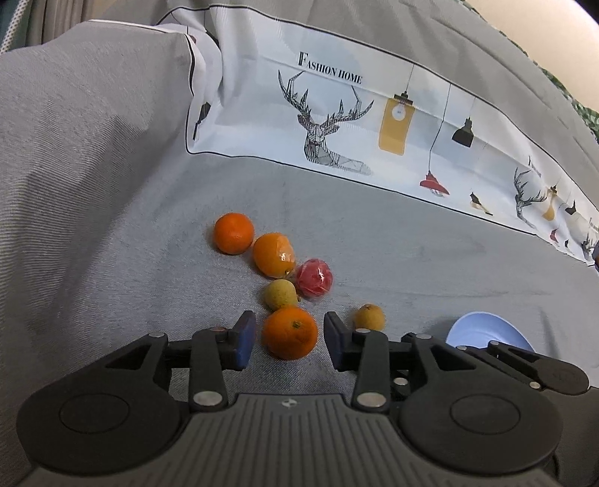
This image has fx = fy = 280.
Seen from the camera, the point at (355,357) lies at a depth of 9.8cm.
The estimated distance from the point at (249,396) to the point at (178,187) is 28.3cm.
From the viewpoint of this photo, the point at (516,225) is 53.8cm away.
Relative to the camera, the point at (249,396) sits at a depth of 6.2cm.
In camera coordinates, the point at (138,90) has a depth of 16.4cm.
In this image, the depth of the point at (262,96) is roughly 42.3cm.
The point at (178,187) lies at roughly 29.4cm from the camera.
